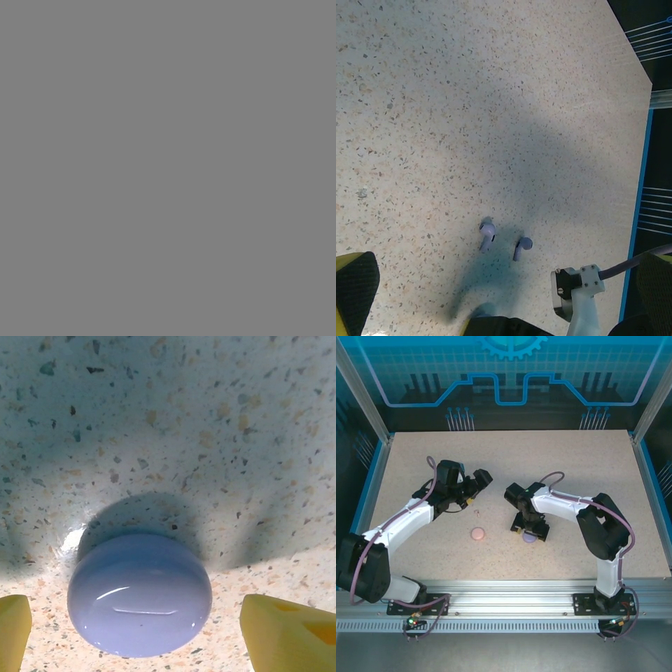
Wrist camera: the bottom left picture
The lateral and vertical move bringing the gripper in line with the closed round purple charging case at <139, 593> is 0 centimeters right and 1 centimeter up.
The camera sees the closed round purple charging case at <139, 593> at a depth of 8 centimeters.
